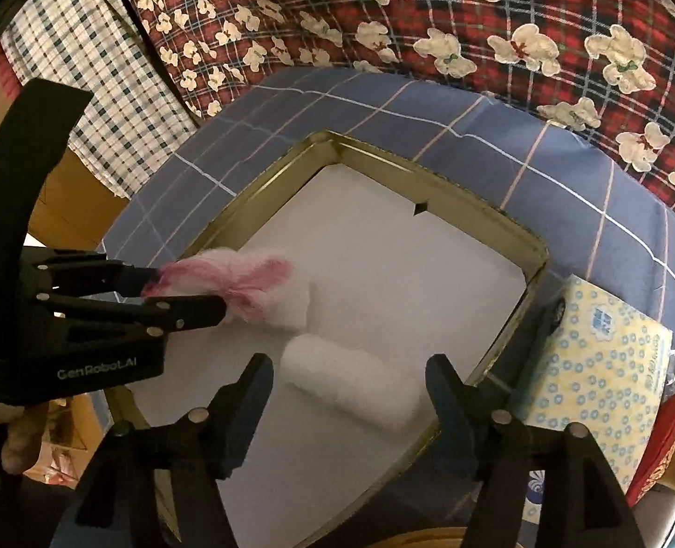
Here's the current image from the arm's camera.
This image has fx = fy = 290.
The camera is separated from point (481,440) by 6.2 cm.
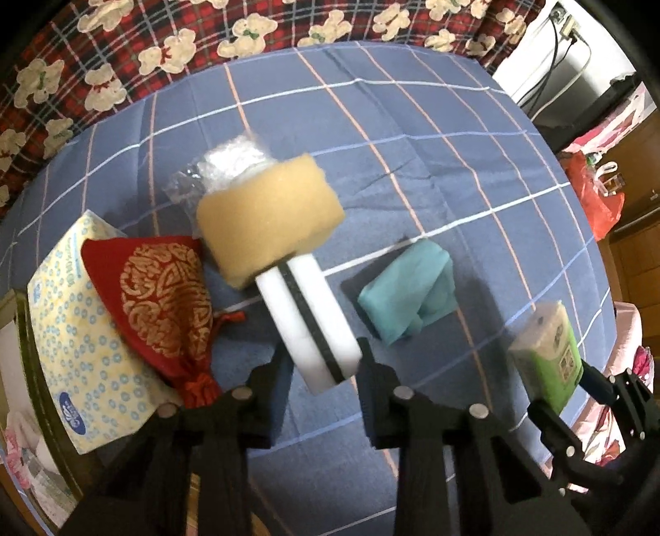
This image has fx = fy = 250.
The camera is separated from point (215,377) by 13.7 cm.
